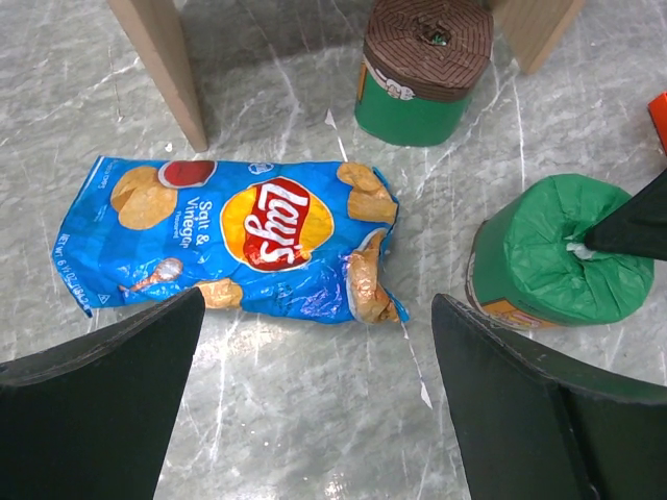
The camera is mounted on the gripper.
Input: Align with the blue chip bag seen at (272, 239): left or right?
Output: Left
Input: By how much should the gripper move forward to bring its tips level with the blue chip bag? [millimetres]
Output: 141 millimeters
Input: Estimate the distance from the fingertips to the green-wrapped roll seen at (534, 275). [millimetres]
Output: 203 millimeters
